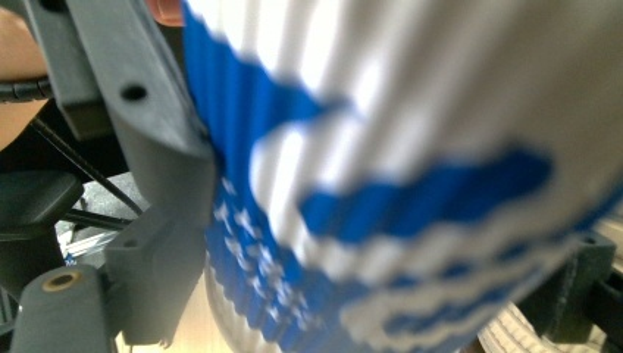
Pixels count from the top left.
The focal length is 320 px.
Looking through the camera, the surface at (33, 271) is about 34.8 cm away.
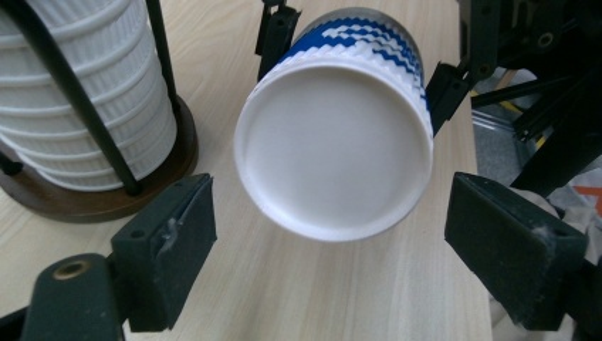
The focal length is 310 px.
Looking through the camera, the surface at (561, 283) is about 6.2 cm away.
